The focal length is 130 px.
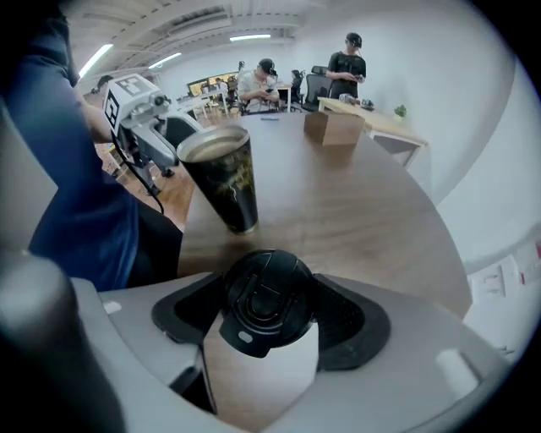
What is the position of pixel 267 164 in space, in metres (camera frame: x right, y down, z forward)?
(-0.007, -0.145, 0.367)

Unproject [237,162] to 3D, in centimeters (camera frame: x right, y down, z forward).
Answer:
(-3.1, -4.9, 11.7)

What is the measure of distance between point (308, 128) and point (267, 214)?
45.4 cm

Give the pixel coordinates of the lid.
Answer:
[265, 296]

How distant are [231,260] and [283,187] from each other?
20.5 centimetres

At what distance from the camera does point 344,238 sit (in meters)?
0.230

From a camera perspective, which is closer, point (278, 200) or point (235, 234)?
point (235, 234)

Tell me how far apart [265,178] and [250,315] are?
302mm

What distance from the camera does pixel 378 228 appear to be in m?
0.234

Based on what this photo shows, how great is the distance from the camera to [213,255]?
8.72 inches

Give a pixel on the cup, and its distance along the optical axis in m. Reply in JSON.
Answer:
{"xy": [221, 182], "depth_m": 0.125}

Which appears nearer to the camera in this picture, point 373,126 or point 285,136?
point 285,136

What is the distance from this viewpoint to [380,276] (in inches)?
7.10

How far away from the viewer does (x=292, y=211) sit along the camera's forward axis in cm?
27.2

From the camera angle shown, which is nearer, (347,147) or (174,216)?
(347,147)

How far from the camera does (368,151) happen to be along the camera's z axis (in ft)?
1.362

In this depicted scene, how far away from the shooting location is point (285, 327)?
0.082m

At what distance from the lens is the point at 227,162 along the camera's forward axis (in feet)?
0.361

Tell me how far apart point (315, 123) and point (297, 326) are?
575mm
